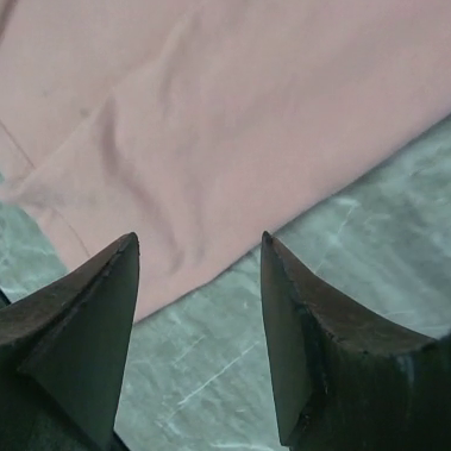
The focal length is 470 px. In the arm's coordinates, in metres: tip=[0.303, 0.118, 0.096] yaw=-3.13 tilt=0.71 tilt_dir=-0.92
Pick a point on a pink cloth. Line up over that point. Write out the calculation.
Pink cloth: pixel (176, 74)
Spot straight below the gripper: (289, 174)
Offset right in the image ≈ -0.060 m
Offset up in the image ≈ 0.045 m
Image right, in the arm's axes = (cos(yaw), sin(yaw)) = (cos(-3.13), sin(-3.13)) = (-1.000, -0.012)
Image up, in the arm's axes = (-sin(yaw), cos(yaw)) = (0.012, -1.000)
Move = offset right · image right + offset up · image up = -0.060 · (-1.000, -0.012) + 0.045 · (0.012, -1.000) = (0.061, -0.044) m
New position = tip + move = (0.303, 0.118) + (0.061, -0.044) = (0.364, 0.074) m
Length of the move = √(0.061² + (-0.044)²) = 0.075 m
Lined up before the move (within 0.02 m)? 0.075 ≥ 0.02, so no
